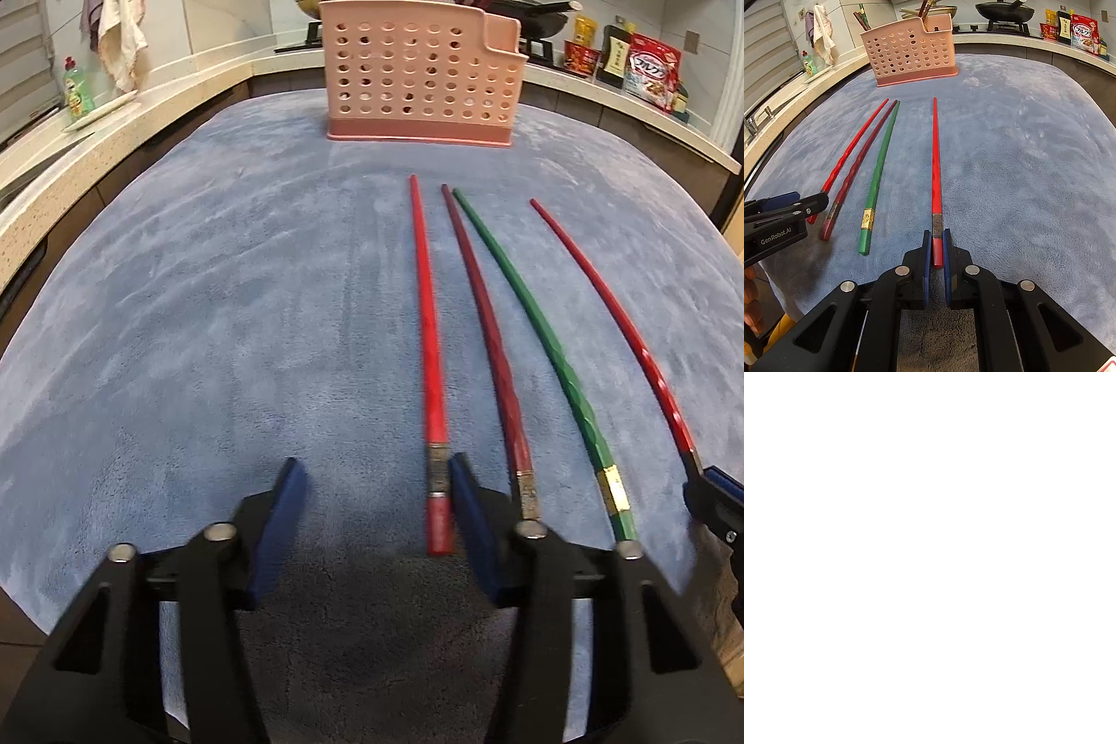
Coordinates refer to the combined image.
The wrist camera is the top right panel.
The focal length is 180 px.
> Find the distance between the pink perforated holder at pixel x=911, y=54 and the camera.
around 283 millimeters
> What is the true 3D distance from the pink perforated holder at pixel x=911, y=54 to pixel x=993, y=239?
around 354 millimeters
> Of pixel x=823, y=82 and pixel x=987, y=210, which one is farther from the camera?
pixel x=823, y=82
> Of pixel x=816, y=302 and pixel x=937, y=77, which is a longer way from the camera?
pixel x=937, y=77
